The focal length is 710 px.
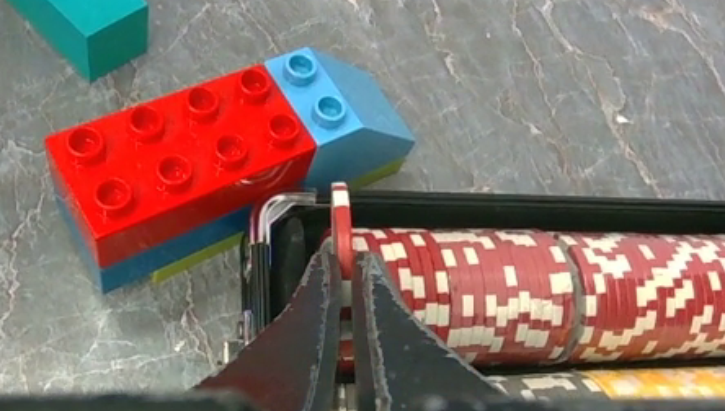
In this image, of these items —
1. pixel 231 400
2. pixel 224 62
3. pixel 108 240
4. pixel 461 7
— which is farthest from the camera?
pixel 461 7

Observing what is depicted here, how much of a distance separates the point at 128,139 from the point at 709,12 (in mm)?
307

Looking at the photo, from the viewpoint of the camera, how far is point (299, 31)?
277mm

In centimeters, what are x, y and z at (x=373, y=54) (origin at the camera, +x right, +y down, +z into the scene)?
(0.4, -6.0, 28.1)

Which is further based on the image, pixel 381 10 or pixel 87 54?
pixel 381 10

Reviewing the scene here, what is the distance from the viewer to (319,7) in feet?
0.94

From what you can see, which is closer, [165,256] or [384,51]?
[165,256]

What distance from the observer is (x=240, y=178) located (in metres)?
0.18

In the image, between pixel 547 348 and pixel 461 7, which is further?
pixel 461 7

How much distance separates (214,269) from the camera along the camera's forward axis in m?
0.22

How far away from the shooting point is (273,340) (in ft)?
0.31

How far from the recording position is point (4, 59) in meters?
0.23

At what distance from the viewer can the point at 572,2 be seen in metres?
0.33

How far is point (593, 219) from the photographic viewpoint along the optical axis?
227mm

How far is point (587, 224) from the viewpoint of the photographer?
0.23 meters

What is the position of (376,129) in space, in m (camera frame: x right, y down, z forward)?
(0.004, -0.023, 0.212)

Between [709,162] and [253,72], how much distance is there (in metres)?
0.21

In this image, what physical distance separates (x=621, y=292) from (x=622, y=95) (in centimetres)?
13.8

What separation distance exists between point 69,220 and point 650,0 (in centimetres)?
29.1

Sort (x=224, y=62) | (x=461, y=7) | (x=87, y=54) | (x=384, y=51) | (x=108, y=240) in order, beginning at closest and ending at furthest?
(x=108, y=240)
(x=87, y=54)
(x=224, y=62)
(x=384, y=51)
(x=461, y=7)

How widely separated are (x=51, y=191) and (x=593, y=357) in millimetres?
171

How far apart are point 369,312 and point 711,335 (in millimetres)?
149

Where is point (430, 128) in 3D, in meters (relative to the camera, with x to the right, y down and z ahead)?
(0.026, -0.030, 0.271)
